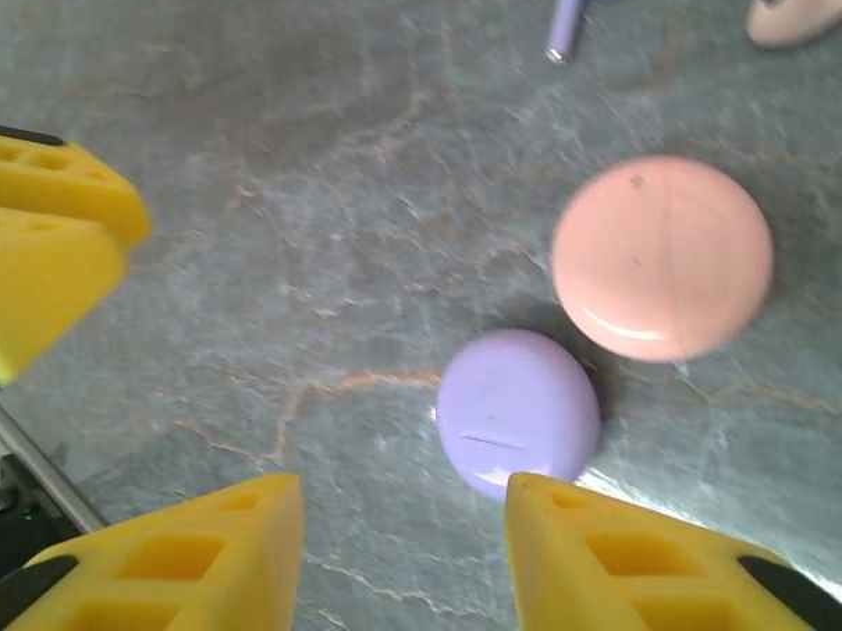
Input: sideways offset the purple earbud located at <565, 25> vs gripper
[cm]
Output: Right by 4.5 centimetres.
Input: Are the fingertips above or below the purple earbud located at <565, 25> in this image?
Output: Below.
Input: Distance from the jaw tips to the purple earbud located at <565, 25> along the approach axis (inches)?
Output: 3.8 inches.
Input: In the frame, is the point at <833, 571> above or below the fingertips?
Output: Below.
